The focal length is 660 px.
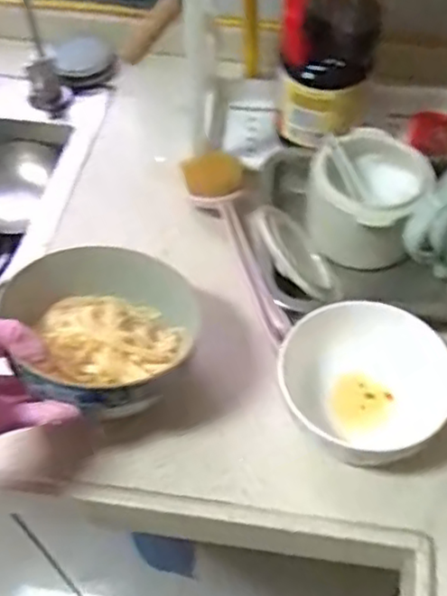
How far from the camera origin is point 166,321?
56.2 cm

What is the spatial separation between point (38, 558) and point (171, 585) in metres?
0.297

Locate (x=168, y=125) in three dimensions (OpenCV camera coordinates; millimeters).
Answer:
(-60, -187, 734)

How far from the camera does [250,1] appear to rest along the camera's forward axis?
0.739 m

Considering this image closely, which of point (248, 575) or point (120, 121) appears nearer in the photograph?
point (120, 121)

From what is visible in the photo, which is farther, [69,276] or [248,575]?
[248,575]

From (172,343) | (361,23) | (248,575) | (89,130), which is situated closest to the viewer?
(172,343)

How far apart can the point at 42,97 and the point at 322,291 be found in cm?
43.7

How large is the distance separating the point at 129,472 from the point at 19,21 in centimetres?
65.4

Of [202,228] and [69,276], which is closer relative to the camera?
[69,276]

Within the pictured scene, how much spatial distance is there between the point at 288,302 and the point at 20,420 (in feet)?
0.781

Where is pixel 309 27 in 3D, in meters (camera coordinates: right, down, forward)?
(0.079, -0.248, 0.618)

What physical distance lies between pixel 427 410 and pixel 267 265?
180 millimetres

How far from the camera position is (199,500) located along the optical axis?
0.493 metres

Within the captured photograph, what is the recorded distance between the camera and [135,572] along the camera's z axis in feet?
4.051

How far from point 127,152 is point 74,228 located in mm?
108

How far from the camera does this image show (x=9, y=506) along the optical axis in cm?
51.8

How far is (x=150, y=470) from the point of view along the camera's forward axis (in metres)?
0.512

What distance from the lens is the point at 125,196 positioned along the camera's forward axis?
27.40 inches

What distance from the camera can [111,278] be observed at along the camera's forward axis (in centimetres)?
55.1

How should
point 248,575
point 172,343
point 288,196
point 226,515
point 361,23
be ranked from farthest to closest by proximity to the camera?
point 248,575 → point 288,196 → point 361,23 → point 172,343 → point 226,515

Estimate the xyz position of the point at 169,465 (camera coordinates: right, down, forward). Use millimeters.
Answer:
(-43, 132, 514)

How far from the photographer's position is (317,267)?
0.590m
